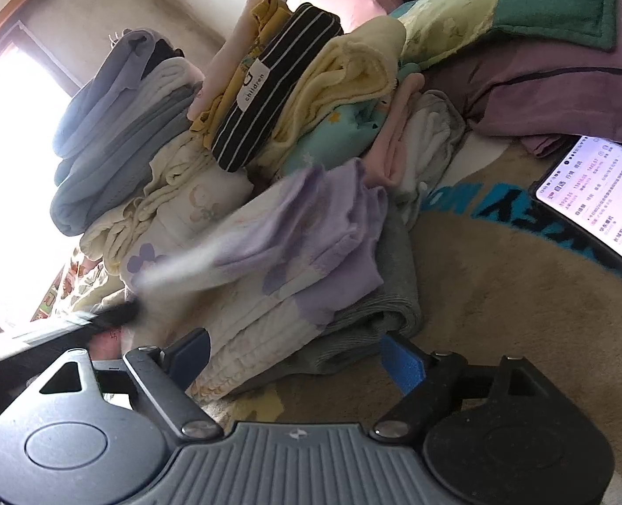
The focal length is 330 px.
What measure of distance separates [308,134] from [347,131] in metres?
0.043

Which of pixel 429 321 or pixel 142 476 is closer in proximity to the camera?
pixel 142 476

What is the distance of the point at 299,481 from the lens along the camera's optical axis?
1.70 inches

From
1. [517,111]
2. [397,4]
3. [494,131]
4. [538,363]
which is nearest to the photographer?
[538,363]

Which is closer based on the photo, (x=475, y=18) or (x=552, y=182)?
(x=552, y=182)

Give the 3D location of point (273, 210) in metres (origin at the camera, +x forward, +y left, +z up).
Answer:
(0.182, 0.021, 0.024)

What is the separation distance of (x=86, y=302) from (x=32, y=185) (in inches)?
52.12

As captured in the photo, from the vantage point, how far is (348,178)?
0.187 metres

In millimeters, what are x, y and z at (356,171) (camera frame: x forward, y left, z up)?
(193, -27, 49)

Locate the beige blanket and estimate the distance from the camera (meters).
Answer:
[498, 312], 0.139 meters

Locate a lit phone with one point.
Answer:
(599, 207)

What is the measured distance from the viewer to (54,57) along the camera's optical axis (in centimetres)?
118.1

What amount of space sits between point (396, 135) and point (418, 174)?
3.6 centimetres

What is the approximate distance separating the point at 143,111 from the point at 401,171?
266 millimetres

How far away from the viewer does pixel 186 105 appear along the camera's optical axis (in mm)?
303

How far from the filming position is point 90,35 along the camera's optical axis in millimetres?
1237

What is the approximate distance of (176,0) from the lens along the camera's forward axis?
1315 millimetres

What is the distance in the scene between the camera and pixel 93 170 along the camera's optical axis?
0.966 ft

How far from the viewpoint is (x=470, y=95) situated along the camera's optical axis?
0.242 m
